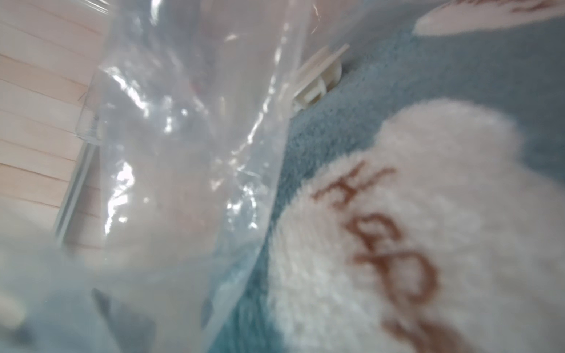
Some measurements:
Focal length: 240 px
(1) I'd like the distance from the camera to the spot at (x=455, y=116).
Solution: ~7.6 centimetres
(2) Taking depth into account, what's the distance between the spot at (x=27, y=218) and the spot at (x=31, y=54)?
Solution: ~40.0 centimetres
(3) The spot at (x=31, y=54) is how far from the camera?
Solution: ~53.6 centimetres
